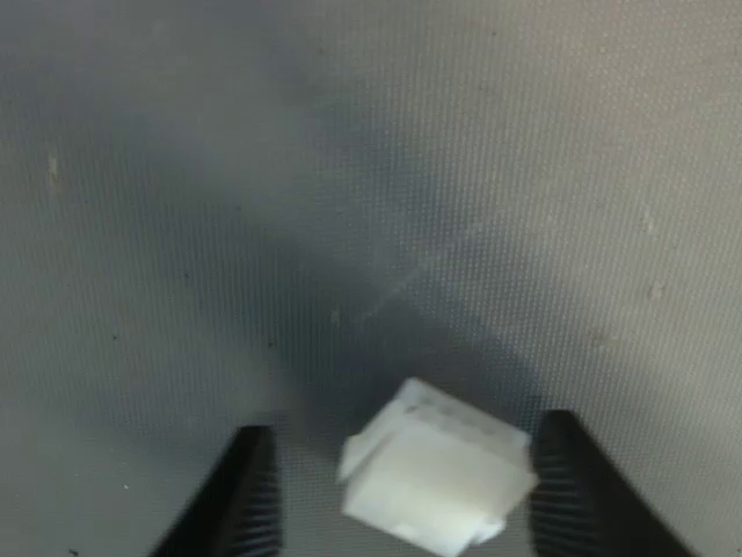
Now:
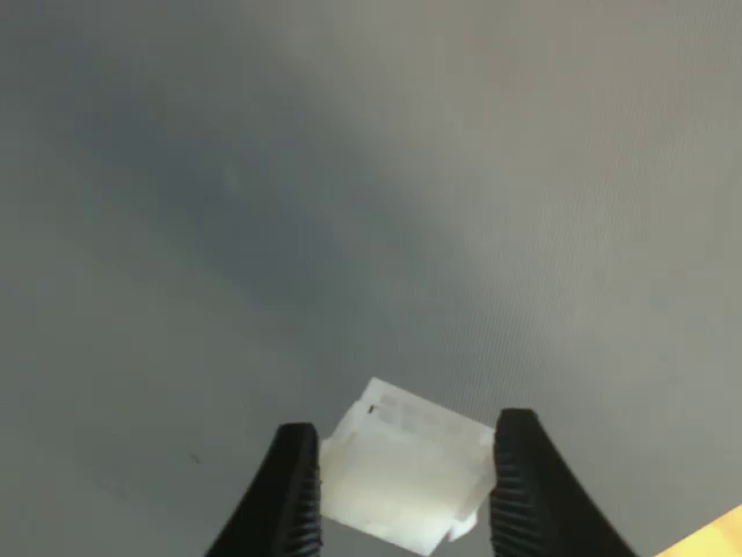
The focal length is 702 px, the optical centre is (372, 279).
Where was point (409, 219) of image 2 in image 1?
[355, 220]
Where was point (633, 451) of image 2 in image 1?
[716, 538]
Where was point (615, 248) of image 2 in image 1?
[683, 249]
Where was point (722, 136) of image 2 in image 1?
out of view
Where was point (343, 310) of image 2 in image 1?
[270, 358]
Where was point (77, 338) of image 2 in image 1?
out of view
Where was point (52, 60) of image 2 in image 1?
out of view
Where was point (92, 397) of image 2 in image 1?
out of view
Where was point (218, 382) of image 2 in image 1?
[103, 463]
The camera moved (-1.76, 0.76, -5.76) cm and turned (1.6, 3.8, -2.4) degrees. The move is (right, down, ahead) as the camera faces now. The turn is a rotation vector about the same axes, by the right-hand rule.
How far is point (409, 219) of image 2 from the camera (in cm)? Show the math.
Same point in image 1: (355, 220)
Lens distortion: small
Corrected for the turn = (355, 220) rotated by (-1.6, -3.8, 2.4) degrees = (310, 238)
Disparity in x = 310 - 409 = -99 px
Pixels from centre = 310 - 372 = -62 px
Depth = (focal length × move right - pixels from centre × move ahead) / disparity = (702 × (-1.76) - (-62) × (-5.76)) / (-99) = (-1235.52 - 357.12) / (-99) = -1592.64 / (-99) = 16.1 cm
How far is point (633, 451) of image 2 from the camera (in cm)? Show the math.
Same point in image 1: (716, 538)
Lens distortion: small
Corrected for the turn = (716, 538) rotated by (-1.6, -3.8, 2.4) degrees = (652, 566)
Disparity in y = 566 - 451 = 115 px
Pixels from centre = 566 - 279 = 287 px
Depth = (focal length × move down - pixels from centre × move ahead) / disparity = (702 × 0.76 - 287 × (-5.76)) / 115 = (533.52 - (-1653.12)) / 115 = 2186.64 / 115 = 19.0 cm
